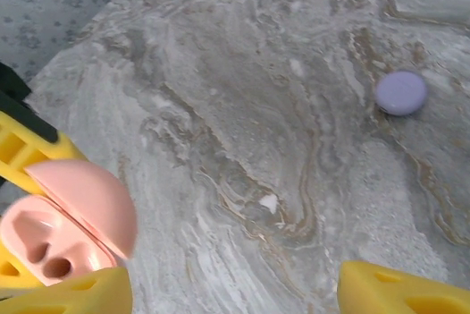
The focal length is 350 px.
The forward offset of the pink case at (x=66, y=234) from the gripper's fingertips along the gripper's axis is 2.5 centimetres.
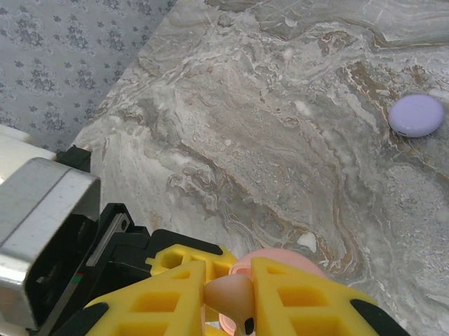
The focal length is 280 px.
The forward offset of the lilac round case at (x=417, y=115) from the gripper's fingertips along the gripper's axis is 21.2 centimetres.
